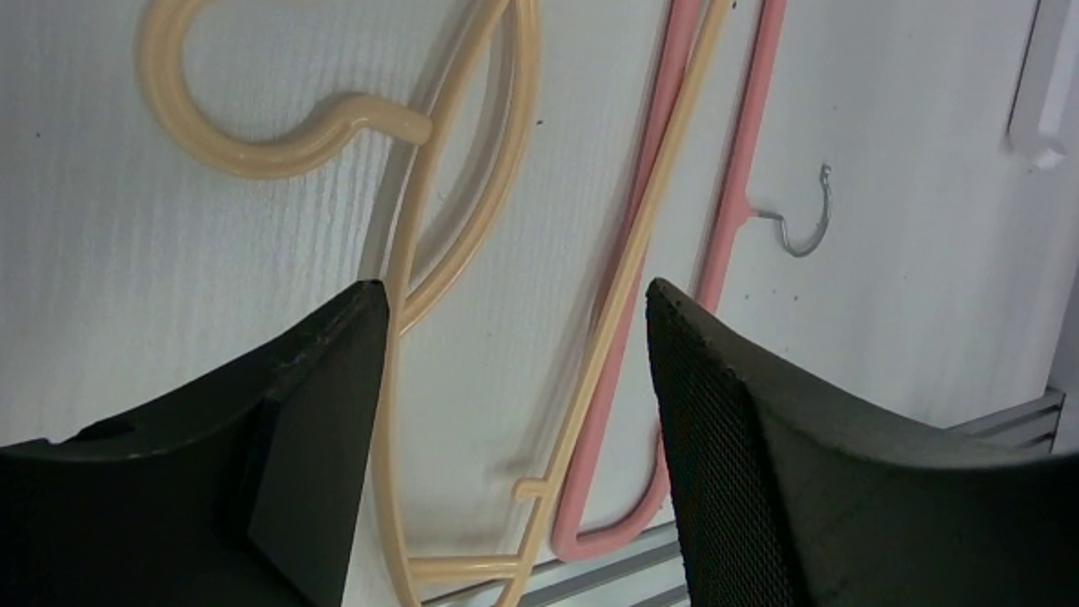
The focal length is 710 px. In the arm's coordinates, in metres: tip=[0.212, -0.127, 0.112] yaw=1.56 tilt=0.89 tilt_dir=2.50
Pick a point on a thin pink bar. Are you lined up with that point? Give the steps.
Thin pink bar: pixel (575, 544)
Going straight down, the gripper lands at: (332, 220)
Gap right in the picture ≈ 0.108 m
Gap up in the picture ≈ -0.166 m
Picture right, in the arm's axes = (cos(yaw), sin(yaw)) = (cos(1.56), sin(1.56)) = (0.011, 1.000)
Picture up, in the arm's axes = (-sin(yaw), cos(yaw)) = (-1.000, 0.011)
Move = gap right · picture right + gap up · picture up = 0.108 · (0.011, 1.000) + (-0.166) · (-1.000, 0.011) = (0.167, 0.106) m
Goal = tip + move = (0.212, -0.127) + (0.167, 0.106) = (0.379, -0.021) m
Length of the move = √(0.167² + 0.106²) = 0.198 m
Lined up (within 0.02 m)? 0.198 ≥ 0.02, so no
